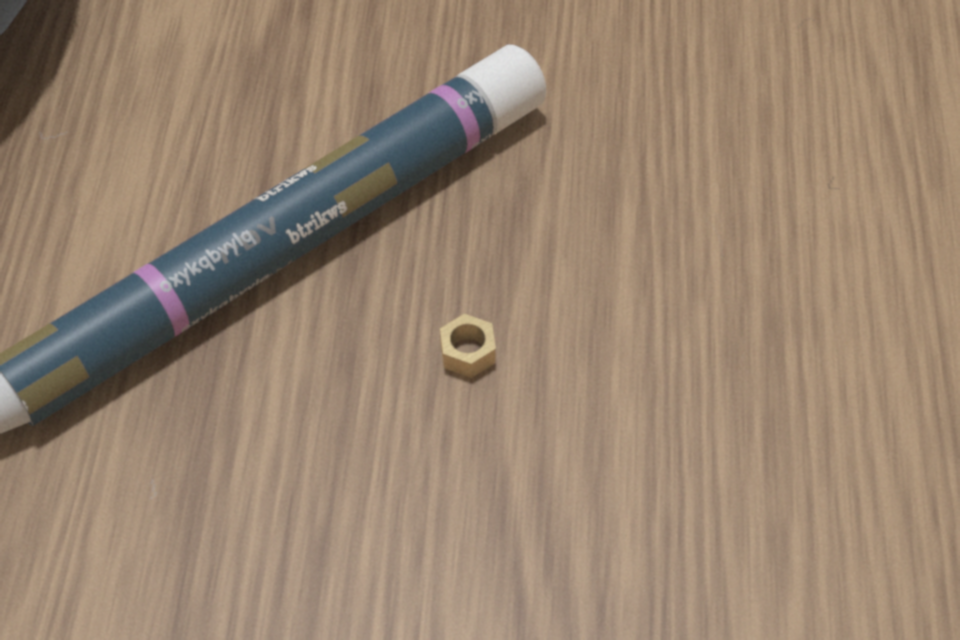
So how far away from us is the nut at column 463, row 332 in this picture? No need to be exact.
About 29cm
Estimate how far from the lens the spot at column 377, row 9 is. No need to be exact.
About 34cm
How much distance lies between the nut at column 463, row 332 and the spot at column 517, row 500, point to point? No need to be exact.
About 4cm
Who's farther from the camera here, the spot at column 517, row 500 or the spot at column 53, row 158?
The spot at column 53, row 158
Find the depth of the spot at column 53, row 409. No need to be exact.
About 28cm
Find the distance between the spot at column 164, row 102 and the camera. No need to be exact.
About 33cm
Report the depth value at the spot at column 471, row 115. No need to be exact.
About 31cm
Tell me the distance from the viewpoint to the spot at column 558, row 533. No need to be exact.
About 27cm
